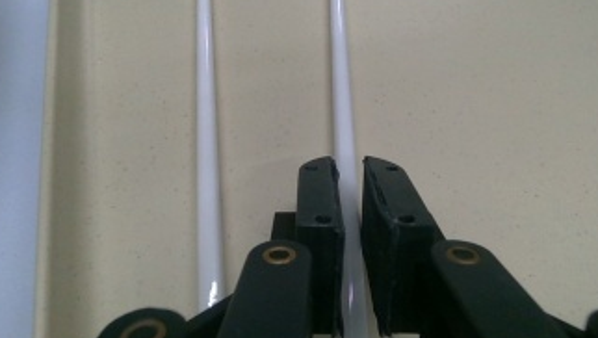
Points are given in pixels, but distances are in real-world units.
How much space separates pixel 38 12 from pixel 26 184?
73 millimetres

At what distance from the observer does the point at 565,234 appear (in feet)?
0.373

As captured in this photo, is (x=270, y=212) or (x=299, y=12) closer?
(x=270, y=212)

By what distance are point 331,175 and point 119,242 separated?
0.198 feet

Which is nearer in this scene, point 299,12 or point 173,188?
point 173,188

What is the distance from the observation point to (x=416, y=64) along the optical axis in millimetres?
143

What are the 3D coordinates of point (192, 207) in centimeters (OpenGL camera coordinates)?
(-3.0, -1.1, -11.4)

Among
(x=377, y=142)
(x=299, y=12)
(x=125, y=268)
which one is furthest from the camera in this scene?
(x=299, y=12)

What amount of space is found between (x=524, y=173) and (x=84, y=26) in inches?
6.14

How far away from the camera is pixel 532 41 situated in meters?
0.150

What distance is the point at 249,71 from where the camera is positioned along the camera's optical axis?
0.138 metres

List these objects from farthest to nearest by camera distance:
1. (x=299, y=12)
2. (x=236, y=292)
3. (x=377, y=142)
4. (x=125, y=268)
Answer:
(x=299, y=12) → (x=377, y=142) → (x=125, y=268) → (x=236, y=292)

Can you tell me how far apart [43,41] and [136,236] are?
3.40 inches

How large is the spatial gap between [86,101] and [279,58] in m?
0.064

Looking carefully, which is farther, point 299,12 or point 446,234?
point 299,12

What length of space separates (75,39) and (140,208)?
0.067 meters

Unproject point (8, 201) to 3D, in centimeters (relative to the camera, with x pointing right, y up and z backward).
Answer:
(-8.2, -0.9, -11.5)

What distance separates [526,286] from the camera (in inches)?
4.19

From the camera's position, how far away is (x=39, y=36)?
0.145 meters

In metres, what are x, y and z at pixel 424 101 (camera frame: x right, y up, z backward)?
(0.042, 0.023, -0.135)

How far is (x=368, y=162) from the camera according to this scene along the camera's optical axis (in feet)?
0.310

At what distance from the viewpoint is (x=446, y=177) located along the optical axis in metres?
0.121

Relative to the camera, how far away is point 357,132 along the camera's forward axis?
0.128 metres
